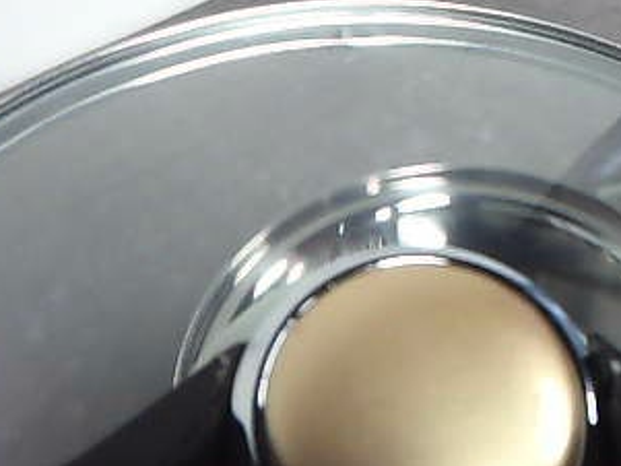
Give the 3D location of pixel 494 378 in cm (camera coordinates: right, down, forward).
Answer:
(2.1, 1.7, 10.9)

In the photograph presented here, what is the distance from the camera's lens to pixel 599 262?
0.633ft

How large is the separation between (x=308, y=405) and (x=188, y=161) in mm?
107

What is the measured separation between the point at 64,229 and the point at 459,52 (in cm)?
9.4

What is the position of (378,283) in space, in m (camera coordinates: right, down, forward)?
(0.008, 0.006, 0.117)

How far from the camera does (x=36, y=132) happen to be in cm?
20.4

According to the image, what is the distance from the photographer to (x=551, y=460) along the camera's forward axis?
0.340 ft

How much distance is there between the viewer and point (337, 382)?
110 millimetres

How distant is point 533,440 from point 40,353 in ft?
0.379

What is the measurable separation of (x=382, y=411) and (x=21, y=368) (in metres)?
0.103

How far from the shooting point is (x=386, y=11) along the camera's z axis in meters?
0.216

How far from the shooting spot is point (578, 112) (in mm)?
203

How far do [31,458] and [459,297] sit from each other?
4.09 inches

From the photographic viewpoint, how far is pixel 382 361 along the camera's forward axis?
0.111m

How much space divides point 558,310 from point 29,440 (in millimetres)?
112

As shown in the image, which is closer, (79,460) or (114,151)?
(79,460)

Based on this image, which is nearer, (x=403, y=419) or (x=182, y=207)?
(x=403, y=419)

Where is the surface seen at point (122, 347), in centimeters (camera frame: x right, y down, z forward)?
(-3.7, 2.3, 19.4)

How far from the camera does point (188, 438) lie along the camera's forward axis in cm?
10.7

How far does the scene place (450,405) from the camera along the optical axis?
108mm

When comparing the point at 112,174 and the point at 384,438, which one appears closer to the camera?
the point at 384,438
